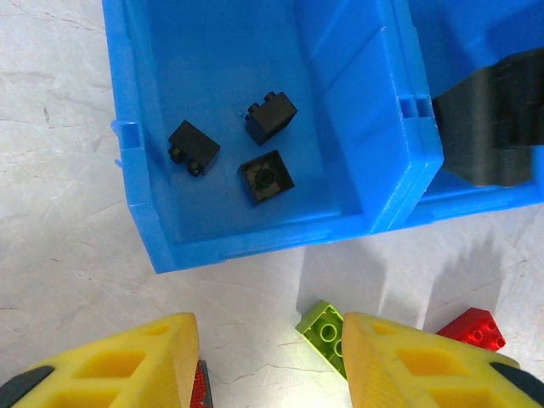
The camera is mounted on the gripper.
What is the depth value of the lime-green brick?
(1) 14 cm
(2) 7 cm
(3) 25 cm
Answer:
3
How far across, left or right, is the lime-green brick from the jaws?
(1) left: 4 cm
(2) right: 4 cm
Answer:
2
